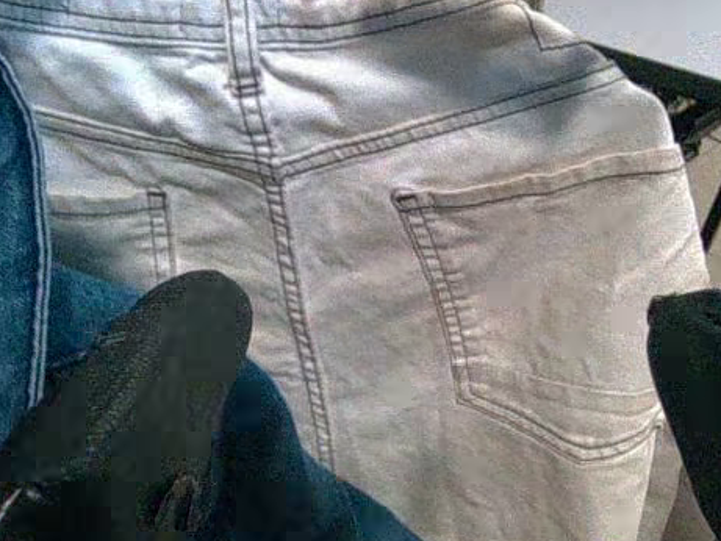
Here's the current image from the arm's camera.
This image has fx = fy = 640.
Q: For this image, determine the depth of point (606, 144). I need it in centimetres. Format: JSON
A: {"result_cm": 26.2}
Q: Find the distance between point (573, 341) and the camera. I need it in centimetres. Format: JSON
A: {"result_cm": 30.8}
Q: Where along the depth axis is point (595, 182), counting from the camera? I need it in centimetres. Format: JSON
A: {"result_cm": 26.9}
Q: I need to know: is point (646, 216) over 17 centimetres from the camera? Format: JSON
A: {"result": true}
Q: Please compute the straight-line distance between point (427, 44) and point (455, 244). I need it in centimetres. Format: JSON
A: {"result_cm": 8.9}
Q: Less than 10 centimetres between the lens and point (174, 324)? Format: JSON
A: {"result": true}
